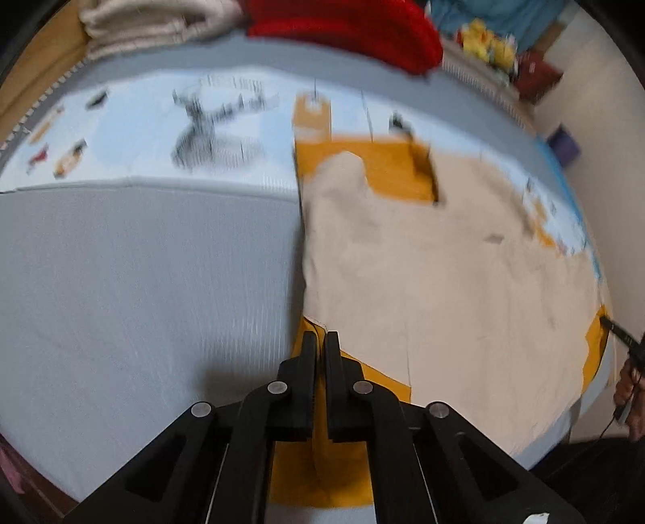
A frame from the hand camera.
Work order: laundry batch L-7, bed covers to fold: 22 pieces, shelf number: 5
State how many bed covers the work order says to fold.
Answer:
The work order says to fold 22 pieces.
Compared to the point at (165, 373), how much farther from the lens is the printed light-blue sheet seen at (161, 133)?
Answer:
8.2 cm
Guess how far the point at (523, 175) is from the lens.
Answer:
48.9 cm
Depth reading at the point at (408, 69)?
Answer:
49.7 cm
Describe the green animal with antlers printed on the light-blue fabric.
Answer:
The antlered animal is grey, not green.
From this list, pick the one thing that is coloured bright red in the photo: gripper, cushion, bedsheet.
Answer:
Cushion
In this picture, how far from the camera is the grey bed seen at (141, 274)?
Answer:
18.2 cm
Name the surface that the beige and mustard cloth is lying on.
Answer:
A grey-covered bed
